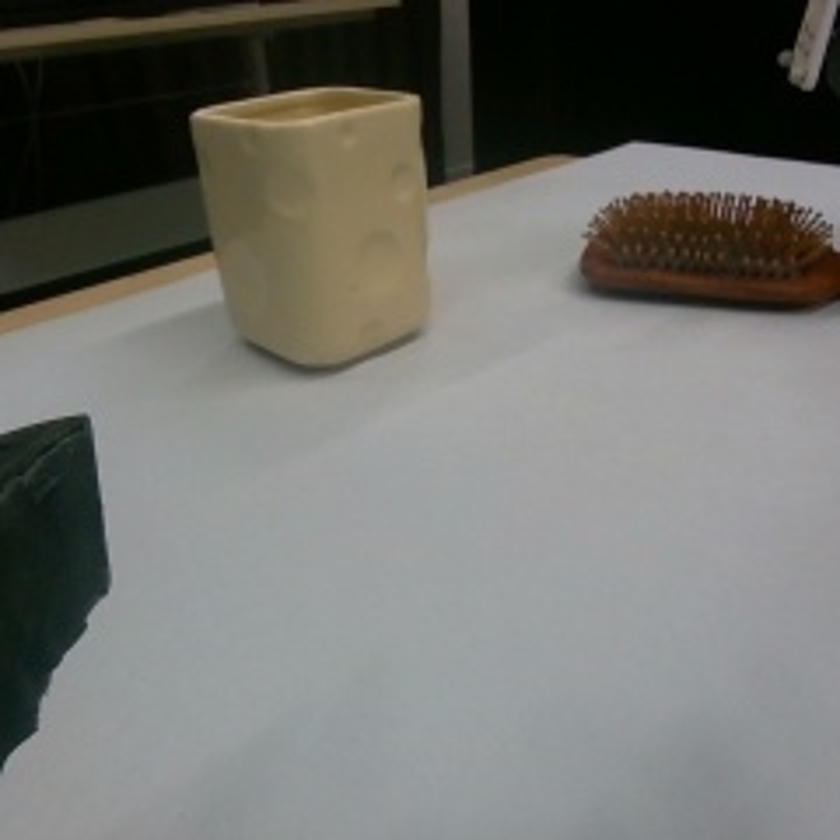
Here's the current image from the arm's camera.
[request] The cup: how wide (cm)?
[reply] 9.8
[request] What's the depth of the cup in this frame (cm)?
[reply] 29.9
